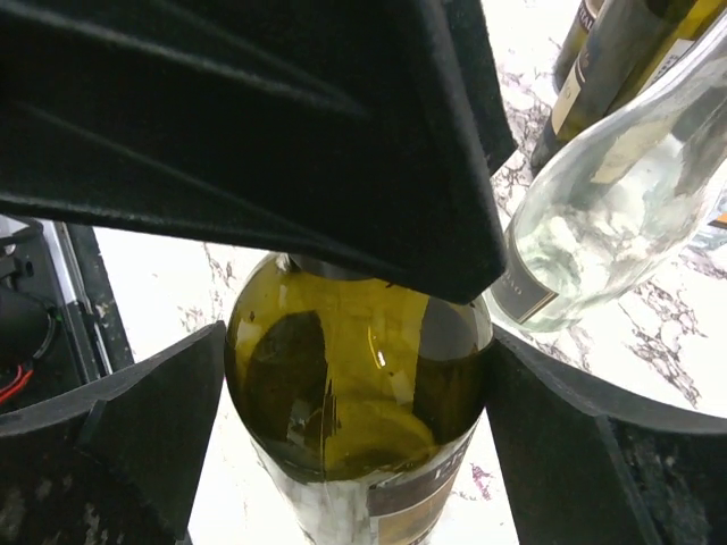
the spot at pixel (345, 402) camera range: 10.3 cm
the spot at pixel (334, 228) camera range: 6.1 cm
the spot at pixel (235, 464) z distance from camera: 33.7 cm
